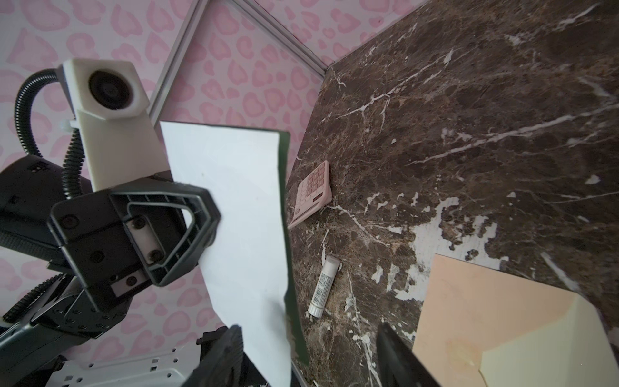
Is the glue stick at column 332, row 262 right of the gripper or left of it? Reply in plain English.
Answer: It's right for the glue stick.
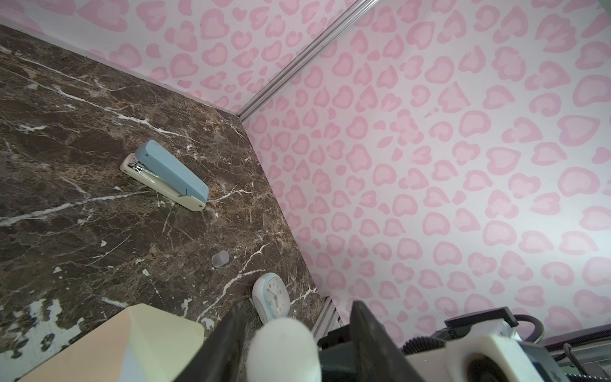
Is the round pale clock right of the gripper or left of it? Reply in plain English.
Answer: It's left for the round pale clock.
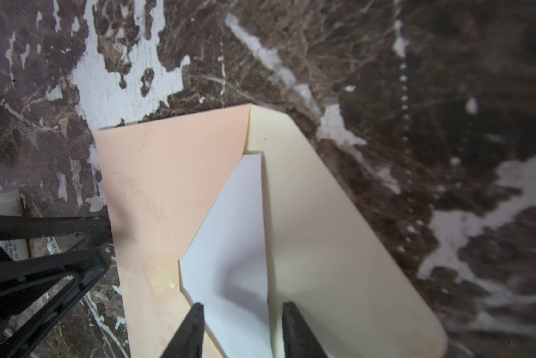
Is the envelope right of the gripper or left of it? Reply in plain English.
Answer: It's left for the envelope.
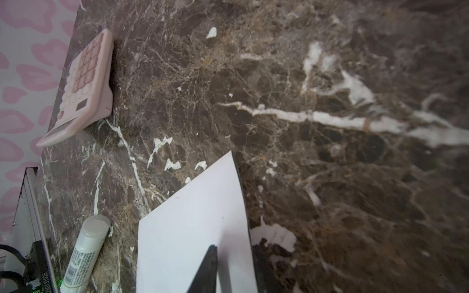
Is the white glue stick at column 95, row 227 right of the gripper or left of it? Reply in plain English.
Answer: It's left for the white glue stick.
